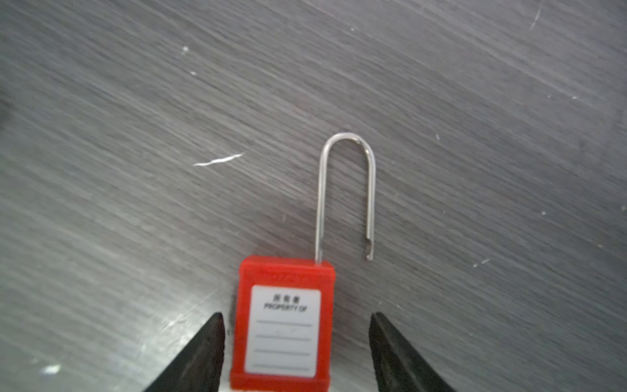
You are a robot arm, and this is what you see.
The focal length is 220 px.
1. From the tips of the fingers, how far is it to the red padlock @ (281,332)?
0.3 in
